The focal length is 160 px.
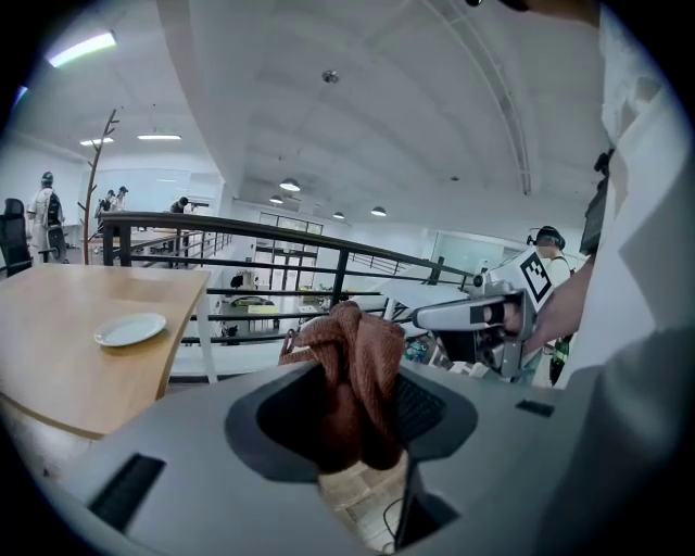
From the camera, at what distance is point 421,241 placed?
17.305 ft

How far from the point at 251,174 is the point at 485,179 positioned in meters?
7.031

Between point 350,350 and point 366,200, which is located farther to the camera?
point 366,200

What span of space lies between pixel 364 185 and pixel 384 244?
91.24 inches

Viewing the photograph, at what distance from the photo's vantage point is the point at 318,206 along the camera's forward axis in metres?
6.376

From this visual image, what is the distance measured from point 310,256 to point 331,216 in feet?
6.698

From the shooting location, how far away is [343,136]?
2894 mm

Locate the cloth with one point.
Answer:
(358, 364)

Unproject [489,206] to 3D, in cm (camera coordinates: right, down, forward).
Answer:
(368.6, -187.2, 331.4)

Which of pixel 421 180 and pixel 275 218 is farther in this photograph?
pixel 275 218

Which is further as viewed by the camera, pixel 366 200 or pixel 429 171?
pixel 366 200

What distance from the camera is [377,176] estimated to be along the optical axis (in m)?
4.499

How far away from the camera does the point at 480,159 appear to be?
2554mm

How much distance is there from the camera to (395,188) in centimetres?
503.6

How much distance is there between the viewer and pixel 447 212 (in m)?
4.218

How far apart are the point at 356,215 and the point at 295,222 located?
2.578m

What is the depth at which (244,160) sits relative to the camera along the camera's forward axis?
3.649 m

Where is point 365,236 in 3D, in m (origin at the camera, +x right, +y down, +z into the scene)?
(0.724, -1.768, 6.731)
